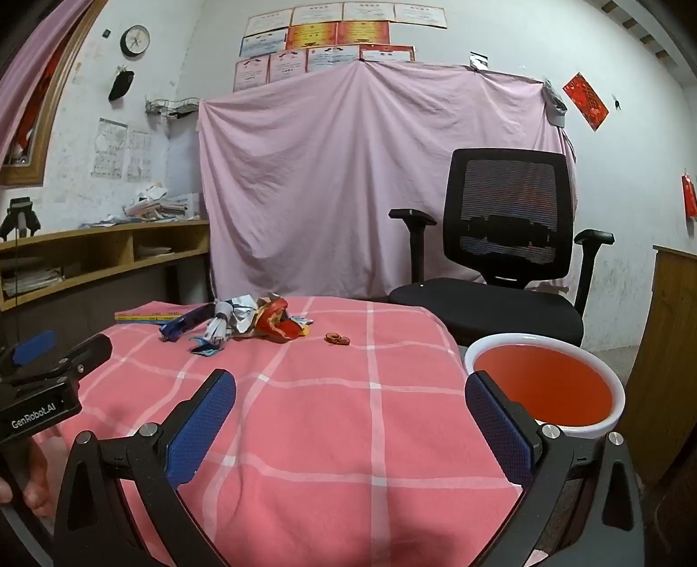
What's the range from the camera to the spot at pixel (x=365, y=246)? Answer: 116.1 cm.
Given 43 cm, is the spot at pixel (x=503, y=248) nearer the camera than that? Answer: No.
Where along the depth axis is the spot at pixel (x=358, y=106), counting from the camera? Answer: 107.2 cm.
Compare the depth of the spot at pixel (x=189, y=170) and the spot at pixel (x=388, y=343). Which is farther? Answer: The spot at pixel (x=189, y=170).
